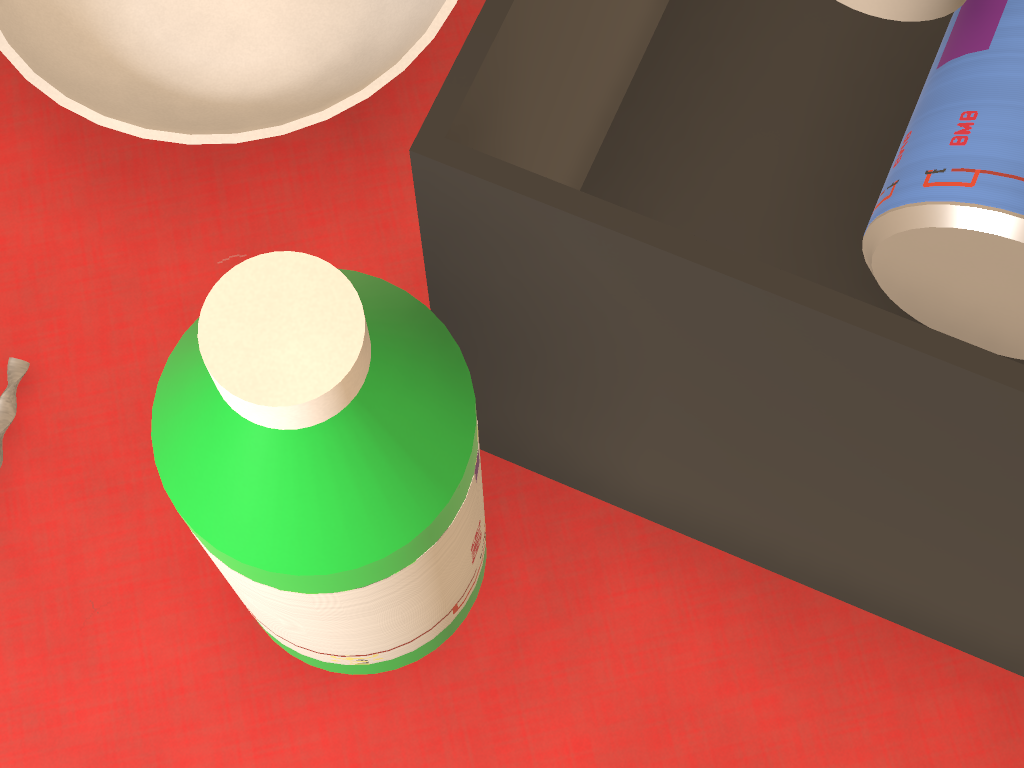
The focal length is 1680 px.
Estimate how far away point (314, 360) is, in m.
0.30
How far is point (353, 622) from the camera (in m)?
0.38
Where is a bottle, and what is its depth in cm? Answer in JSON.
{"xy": [327, 460], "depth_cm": 32.0}
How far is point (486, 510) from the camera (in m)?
0.46
